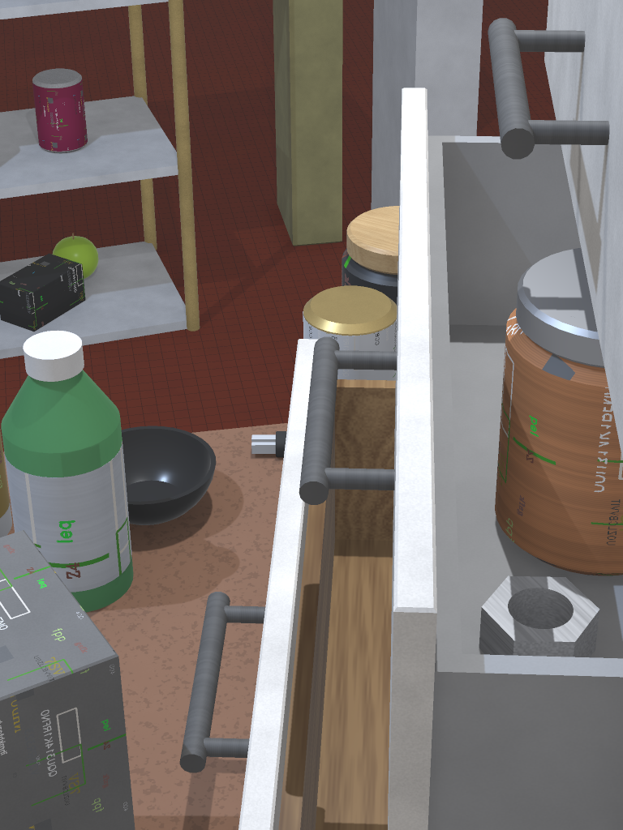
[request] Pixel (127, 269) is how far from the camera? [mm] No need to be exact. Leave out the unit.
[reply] 2705
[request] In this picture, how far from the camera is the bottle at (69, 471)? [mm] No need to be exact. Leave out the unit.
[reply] 834
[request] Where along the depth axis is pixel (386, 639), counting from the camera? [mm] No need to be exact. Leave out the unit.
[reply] 842
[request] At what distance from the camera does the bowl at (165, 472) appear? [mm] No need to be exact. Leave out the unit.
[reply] 985
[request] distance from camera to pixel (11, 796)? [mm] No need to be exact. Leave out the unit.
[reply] 607
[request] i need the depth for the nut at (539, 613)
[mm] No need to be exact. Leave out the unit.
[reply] 627
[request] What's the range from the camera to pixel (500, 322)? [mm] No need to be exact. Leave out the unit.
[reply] 836
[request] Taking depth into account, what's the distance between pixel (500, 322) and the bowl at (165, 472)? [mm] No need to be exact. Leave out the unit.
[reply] 253
